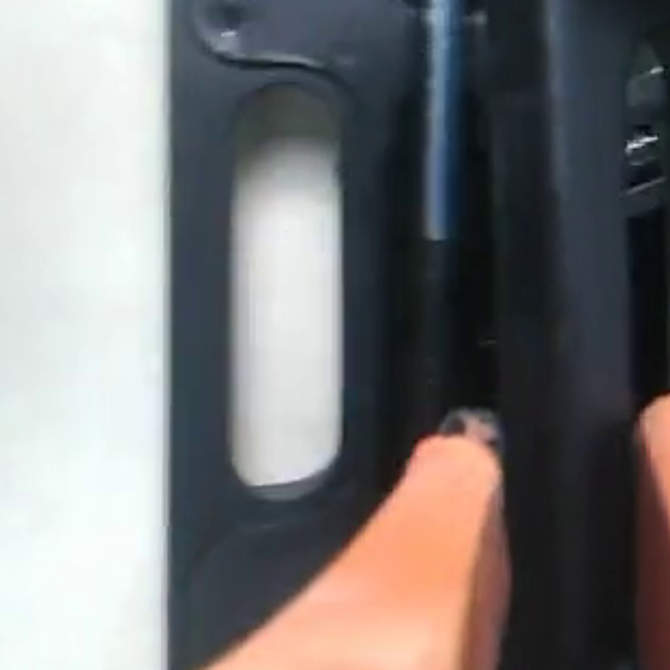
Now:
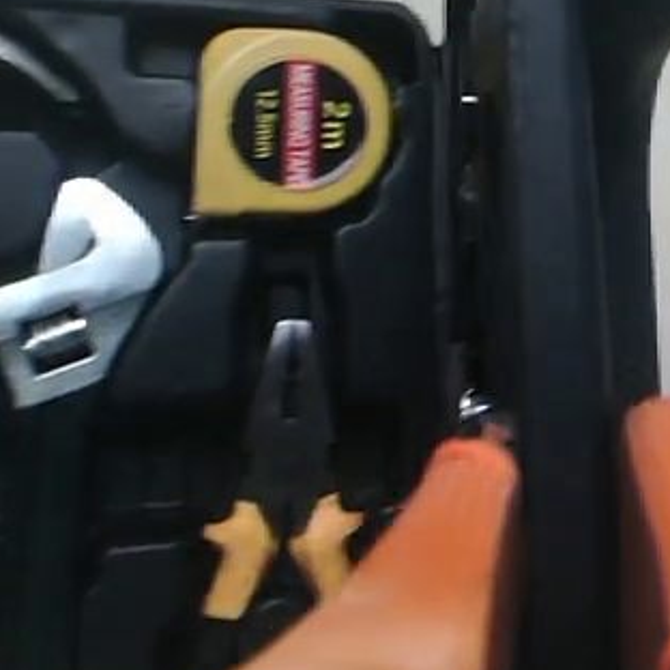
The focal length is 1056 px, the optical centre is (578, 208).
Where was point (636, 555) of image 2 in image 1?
on the gripper
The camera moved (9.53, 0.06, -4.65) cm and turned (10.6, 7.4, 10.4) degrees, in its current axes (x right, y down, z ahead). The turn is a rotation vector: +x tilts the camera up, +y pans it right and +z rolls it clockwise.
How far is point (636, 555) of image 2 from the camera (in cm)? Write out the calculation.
Match in image 1: it moves with the camera, so can't triangulate
Estimated depth ~ 9.9 cm
